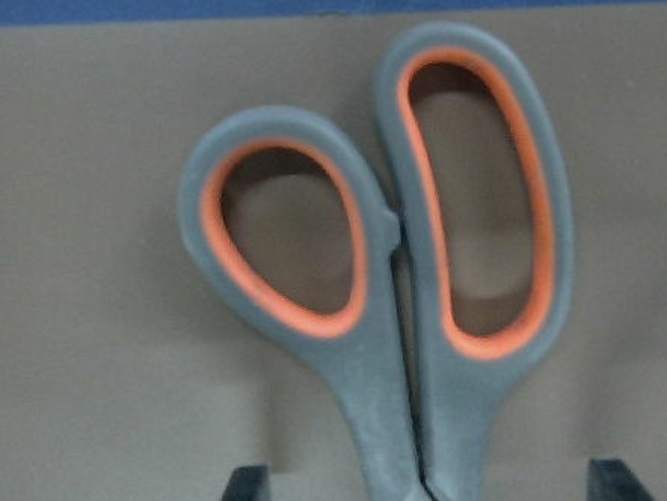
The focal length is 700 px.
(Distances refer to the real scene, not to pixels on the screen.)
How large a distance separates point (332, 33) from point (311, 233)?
4.2 cm

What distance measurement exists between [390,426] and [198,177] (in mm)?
66

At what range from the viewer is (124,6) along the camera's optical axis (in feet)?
0.475

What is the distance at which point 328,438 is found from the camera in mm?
161

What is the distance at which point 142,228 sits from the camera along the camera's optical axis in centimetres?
15.3

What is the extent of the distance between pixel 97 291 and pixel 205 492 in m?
0.052

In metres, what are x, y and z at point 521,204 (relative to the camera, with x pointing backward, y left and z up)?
(-0.150, -0.041, 0.010)

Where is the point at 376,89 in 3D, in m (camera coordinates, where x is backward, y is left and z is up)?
(-0.144, -0.009, 0.033)

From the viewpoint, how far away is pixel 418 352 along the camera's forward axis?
0.149 meters

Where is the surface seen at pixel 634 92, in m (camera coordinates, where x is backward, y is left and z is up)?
(-0.146, -0.064, 0.034)

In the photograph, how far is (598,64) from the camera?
14.5 cm

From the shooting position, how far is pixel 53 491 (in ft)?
0.538

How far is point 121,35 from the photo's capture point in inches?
5.74

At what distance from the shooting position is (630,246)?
0.152 metres

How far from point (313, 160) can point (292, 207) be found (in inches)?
0.44

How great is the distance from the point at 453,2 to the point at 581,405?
94mm

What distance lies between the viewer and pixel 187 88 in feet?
0.485

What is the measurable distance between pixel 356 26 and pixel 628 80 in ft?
0.193
